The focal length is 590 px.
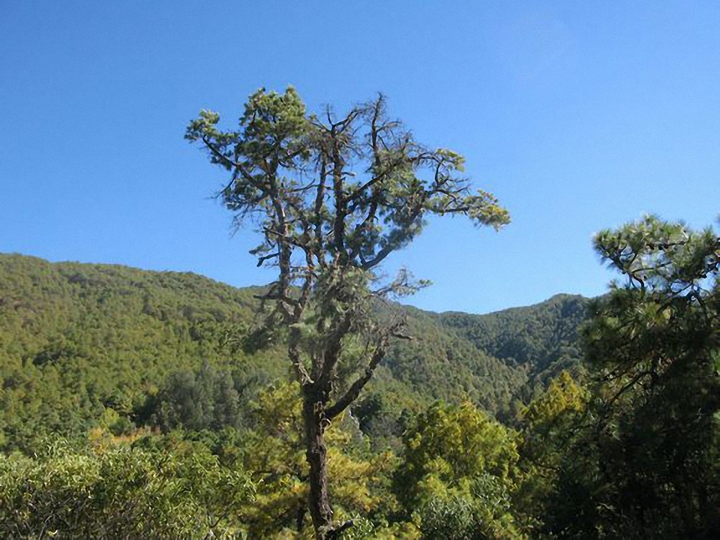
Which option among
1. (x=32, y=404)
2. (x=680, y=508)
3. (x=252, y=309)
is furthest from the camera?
(x=32, y=404)

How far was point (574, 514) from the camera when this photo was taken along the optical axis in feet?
30.1

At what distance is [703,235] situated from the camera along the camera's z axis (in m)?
7.57

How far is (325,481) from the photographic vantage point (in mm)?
9961

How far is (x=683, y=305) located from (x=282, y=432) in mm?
10498

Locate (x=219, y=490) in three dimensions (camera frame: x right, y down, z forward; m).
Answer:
(-2.22, 3.48, 9.38)

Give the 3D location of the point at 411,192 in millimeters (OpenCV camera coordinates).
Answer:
(871, -1299, 9945)

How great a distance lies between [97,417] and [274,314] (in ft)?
228

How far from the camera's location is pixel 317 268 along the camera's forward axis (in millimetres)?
9828

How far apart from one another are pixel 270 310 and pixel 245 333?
59 cm

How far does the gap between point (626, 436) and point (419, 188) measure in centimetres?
487

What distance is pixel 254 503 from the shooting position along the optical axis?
1347cm

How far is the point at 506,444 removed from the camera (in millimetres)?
22969

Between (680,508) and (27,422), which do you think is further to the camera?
(27,422)

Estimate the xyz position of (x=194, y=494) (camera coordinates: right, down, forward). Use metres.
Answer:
(-2.58, 3.51, 9.25)

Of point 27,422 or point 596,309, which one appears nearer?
point 596,309

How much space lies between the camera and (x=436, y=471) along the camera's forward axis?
19953 mm

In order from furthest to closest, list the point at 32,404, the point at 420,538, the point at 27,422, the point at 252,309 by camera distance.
the point at 32,404 → the point at 27,422 → the point at 420,538 → the point at 252,309

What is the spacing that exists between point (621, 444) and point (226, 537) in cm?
621

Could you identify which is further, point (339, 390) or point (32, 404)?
point (32, 404)

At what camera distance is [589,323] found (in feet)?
28.0

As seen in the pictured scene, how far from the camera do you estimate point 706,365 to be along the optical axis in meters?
7.23

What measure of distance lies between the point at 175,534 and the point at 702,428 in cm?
747
